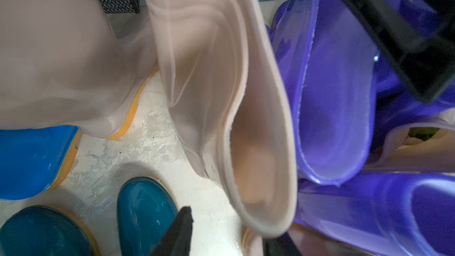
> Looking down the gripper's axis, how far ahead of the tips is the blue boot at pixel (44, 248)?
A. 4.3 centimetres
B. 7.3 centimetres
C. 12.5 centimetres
B. 7.3 centimetres
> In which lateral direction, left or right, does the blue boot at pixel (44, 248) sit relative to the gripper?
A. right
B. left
B. left
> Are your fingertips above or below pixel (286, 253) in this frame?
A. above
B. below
A. above
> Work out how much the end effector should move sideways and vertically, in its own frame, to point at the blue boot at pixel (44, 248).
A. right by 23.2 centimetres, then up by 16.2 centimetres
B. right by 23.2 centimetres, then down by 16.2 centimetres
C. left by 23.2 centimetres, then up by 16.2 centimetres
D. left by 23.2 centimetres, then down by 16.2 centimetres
D. left by 23.2 centimetres, then down by 16.2 centimetres
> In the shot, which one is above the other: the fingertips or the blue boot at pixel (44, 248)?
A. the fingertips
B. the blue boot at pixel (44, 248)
A. the fingertips
